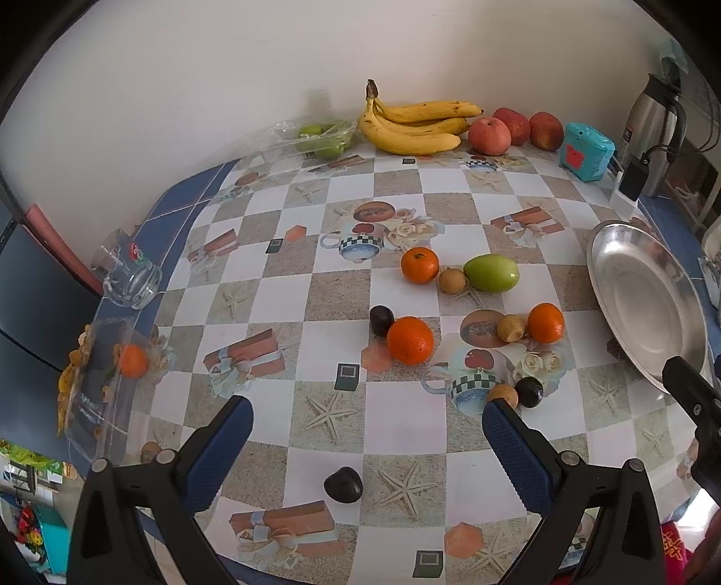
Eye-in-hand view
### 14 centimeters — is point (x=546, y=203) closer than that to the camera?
No.

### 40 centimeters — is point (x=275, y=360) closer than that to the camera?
Yes.

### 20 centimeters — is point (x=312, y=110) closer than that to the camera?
No.

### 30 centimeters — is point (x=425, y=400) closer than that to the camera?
Yes.

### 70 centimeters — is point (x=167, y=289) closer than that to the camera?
Yes.

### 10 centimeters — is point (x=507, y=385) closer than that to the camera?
No.

